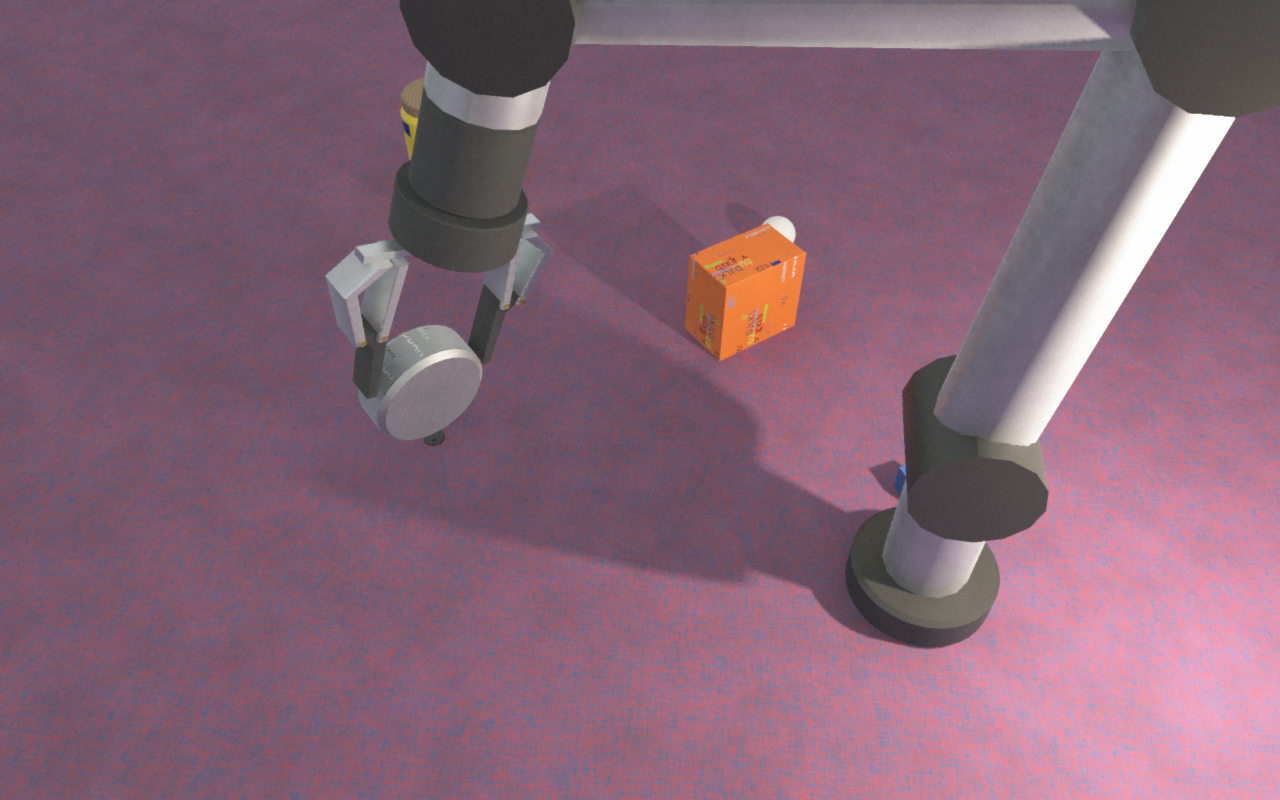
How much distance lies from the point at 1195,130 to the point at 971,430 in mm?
220

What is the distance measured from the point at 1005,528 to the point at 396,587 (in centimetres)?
45.9

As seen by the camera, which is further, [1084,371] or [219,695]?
[1084,371]

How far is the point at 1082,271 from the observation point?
0.498 m

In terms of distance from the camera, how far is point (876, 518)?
773 mm

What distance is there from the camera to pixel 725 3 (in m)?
0.445

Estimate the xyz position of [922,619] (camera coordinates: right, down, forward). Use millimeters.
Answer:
(209, 162, 710)

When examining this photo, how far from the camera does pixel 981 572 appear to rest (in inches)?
29.07

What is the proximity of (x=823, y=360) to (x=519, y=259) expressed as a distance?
39.1 centimetres

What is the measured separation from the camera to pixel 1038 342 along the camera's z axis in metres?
0.536

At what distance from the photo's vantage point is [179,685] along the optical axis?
0.705 meters

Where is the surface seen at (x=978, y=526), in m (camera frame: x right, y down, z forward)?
(0.223, 0.083, 0.634)

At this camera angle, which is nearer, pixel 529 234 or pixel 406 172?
pixel 406 172

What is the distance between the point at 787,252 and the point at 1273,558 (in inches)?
19.11

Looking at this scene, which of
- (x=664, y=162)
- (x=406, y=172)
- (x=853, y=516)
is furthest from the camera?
(x=664, y=162)

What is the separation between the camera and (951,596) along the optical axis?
0.723 meters

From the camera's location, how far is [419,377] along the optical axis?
64.9 centimetres
